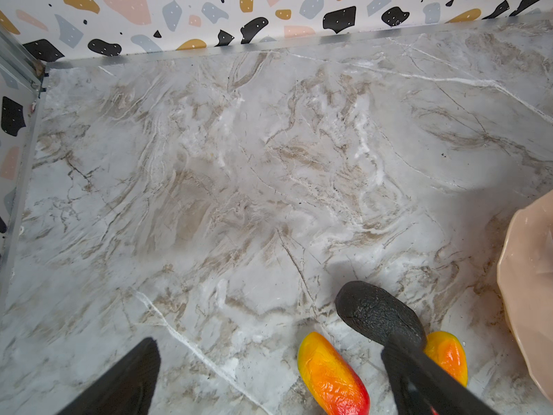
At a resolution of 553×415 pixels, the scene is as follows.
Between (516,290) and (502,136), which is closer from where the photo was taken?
(516,290)

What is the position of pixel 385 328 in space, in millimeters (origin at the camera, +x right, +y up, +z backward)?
(103, -108, -220)

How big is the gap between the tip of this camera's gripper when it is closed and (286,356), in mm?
185

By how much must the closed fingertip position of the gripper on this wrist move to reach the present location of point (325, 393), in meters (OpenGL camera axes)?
(0.046, -0.102, -0.114)

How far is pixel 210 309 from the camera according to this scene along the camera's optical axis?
0.263 m

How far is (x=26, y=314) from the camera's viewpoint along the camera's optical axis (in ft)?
0.840

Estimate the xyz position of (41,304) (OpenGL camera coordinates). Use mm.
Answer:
(-273, -105, -260)

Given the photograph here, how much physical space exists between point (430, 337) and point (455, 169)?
21.3cm

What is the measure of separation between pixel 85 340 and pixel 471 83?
61.8 centimetres

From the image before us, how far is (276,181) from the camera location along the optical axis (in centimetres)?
31.6

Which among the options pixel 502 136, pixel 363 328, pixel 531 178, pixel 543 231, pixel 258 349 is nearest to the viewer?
pixel 363 328

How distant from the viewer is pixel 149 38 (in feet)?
1.290

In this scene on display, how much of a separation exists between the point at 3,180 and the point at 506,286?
0.665m

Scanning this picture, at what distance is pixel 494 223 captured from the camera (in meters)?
0.302

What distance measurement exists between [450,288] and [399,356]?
252 millimetres

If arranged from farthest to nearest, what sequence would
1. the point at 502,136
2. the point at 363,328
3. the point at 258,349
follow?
the point at 502,136, the point at 258,349, the point at 363,328

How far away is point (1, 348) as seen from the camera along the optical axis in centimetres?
24.4

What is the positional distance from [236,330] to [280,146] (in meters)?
0.229

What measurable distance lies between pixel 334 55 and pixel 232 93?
0.585 feet

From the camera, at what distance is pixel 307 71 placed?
1.248ft

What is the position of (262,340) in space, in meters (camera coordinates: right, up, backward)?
(-0.016, -0.138, -0.253)

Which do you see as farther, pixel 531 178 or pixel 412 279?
pixel 531 178

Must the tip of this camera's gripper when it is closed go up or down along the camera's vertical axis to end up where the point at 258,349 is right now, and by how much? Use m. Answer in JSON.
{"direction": "down", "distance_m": 0.091}

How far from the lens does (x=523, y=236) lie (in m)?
0.255

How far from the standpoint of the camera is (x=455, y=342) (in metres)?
0.222

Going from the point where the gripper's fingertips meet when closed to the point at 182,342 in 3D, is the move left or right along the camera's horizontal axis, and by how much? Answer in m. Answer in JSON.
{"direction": "left", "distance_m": 0.102}
